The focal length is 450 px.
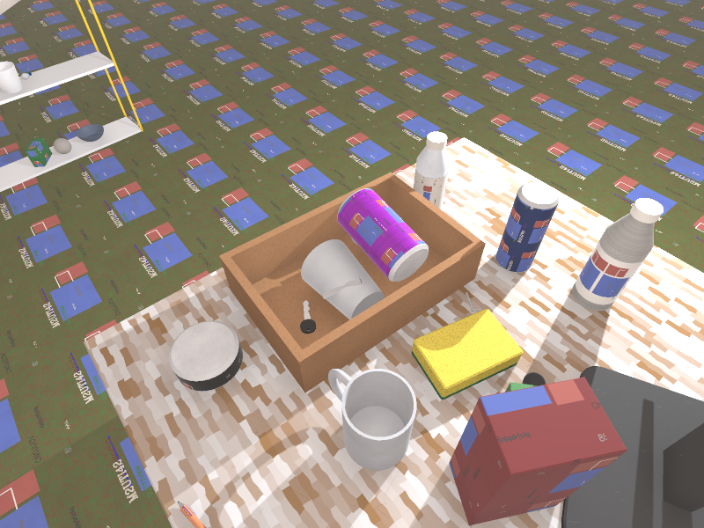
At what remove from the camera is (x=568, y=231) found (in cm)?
73.1

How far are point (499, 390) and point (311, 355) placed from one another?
0.774 ft

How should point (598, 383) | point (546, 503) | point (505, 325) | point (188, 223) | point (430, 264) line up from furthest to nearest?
point (188, 223) → point (430, 264) → point (505, 325) → point (598, 383) → point (546, 503)

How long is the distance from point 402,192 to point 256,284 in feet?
0.864

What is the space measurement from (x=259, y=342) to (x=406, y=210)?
305 millimetres

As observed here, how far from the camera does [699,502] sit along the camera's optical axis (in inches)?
17.02

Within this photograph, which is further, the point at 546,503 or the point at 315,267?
the point at 315,267

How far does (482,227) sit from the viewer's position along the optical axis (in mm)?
738

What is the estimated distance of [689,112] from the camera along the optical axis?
216.5 cm

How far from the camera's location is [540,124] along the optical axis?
210.5cm

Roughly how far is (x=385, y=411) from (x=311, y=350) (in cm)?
11.7

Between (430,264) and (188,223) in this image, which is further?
(188,223)

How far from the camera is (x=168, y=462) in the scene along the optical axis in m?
0.496

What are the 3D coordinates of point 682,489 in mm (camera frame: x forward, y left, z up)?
(431, -318, -217)

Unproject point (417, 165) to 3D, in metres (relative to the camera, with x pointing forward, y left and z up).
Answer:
(0.698, -0.102, 0.154)

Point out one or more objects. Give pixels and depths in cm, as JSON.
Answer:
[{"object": "bottle", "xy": [433, 169], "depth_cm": 68.2}, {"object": "cup", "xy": [338, 272], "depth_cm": 58.1}, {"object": "key", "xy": [307, 320], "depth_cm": 61.1}, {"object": "mug", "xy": [375, 415], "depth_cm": 52.5}]

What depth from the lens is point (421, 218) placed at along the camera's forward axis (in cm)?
68.6

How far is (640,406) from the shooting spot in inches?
20.61
